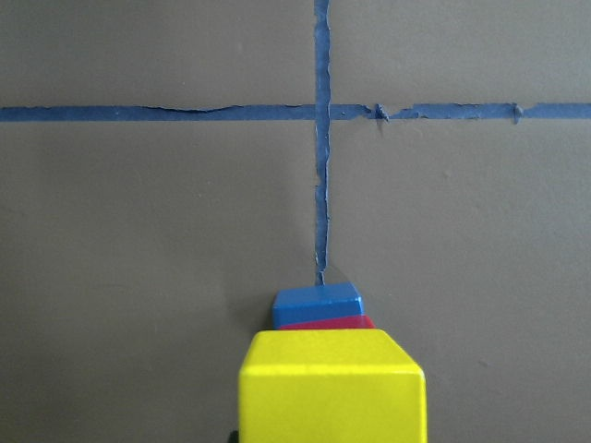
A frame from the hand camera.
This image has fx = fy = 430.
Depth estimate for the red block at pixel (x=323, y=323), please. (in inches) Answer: Around 9.0 inches.
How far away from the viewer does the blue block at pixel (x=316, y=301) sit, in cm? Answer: Around 23.9 centimetres.
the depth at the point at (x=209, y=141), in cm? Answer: Around 28.4 centimetres.
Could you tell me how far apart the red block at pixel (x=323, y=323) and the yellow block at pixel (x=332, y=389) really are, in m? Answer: Around 0.109 metres.
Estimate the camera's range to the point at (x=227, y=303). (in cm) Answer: Around 28.7 centimetres.
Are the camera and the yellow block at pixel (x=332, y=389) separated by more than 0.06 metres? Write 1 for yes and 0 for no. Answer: 1
